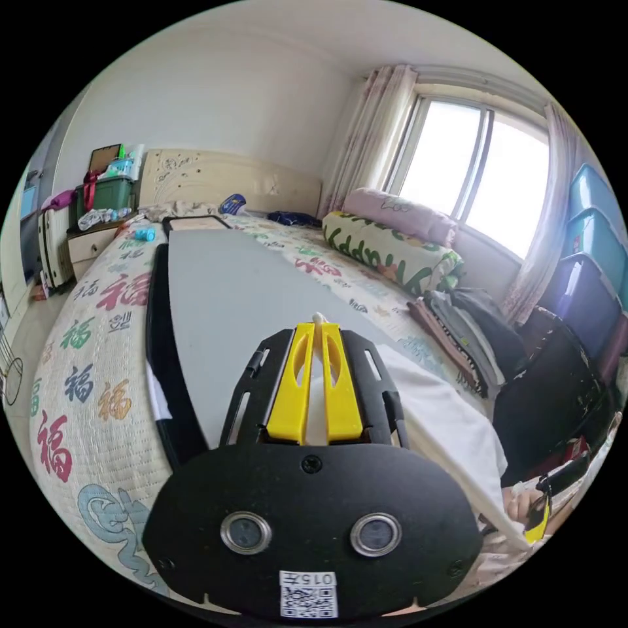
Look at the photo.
Q1. So how far is the point at (196, 209) from the point at (266, 331) (cm)? Round it. Say it as you would aloud.
A1. two hundred nine centimetres

Q2. Please tell me whether the point at (266, 331) or the point at (430, 288) is farther from the camera.
A2. the point at (430, 288)

Q3. Compare the depth of the point at (177, 331) and the point at (359, 248). Which is farther?
A3. the point at (359, 248)

